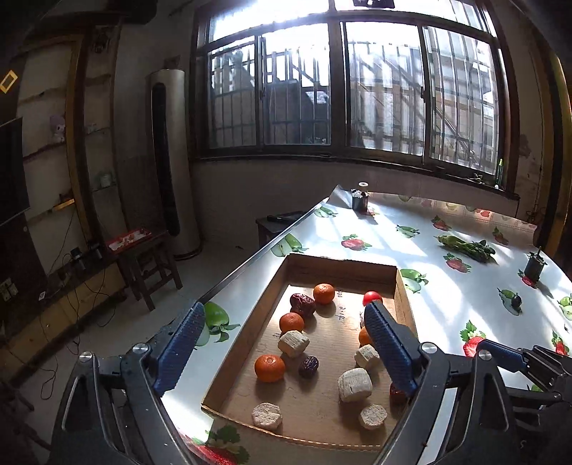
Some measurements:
Operator: Tell me the distance from the camera to the spot at (x=240, y=88). No need to be exact.
Robot: 60in
Operator: So how far away from us is the spot at (x=300, y=189) in this picture? No need to be exact.
Robot: 61in
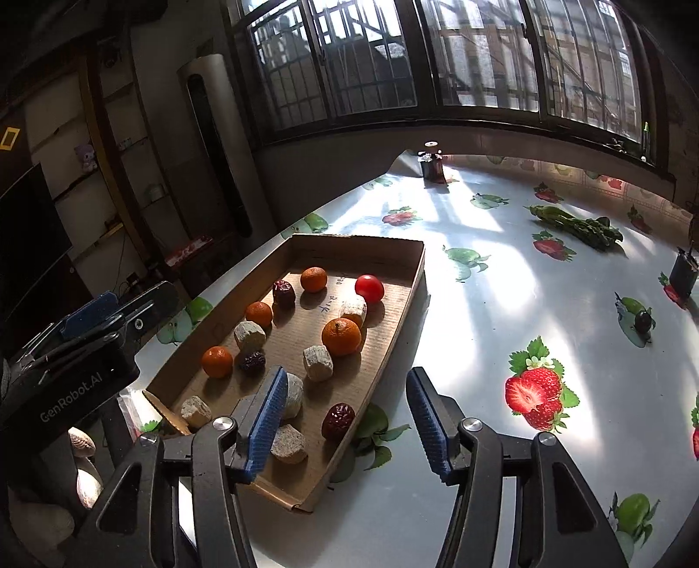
Operator: Tell me the distance from the camera to the spot at (x=366, y=335). No need to be exact.
Robot: 10in
Operator: So how far away from us is the spot at (x=300, y=152) in this picture? No need to be exact.
Robot: 63in
